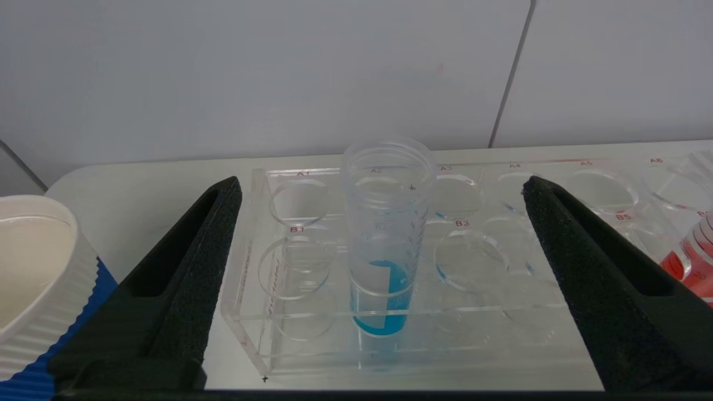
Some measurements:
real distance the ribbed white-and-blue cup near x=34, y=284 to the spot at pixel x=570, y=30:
0.363 m
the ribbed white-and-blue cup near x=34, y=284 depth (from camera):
0.181 m
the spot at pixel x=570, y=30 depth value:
0.253 m
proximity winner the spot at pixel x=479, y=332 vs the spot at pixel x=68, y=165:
The spot at pixel x=479, y=332
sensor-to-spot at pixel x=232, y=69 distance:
0.261 m
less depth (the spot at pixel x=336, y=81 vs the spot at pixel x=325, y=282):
The spot at pixel x=325, y=282
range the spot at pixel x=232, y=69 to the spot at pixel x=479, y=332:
0.243 m
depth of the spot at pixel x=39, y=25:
0.231 m
